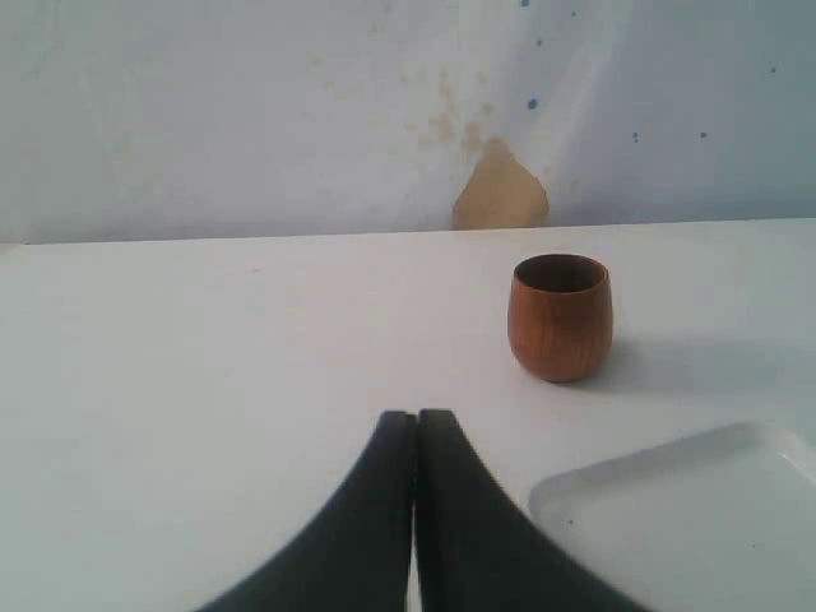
How about the wooden cup, does it exceed 10 centimeters across? Answer in JSON. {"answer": false}
Camera distance of the wooden cup? Answer in cm. Answer in JSON. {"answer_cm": 41.8}
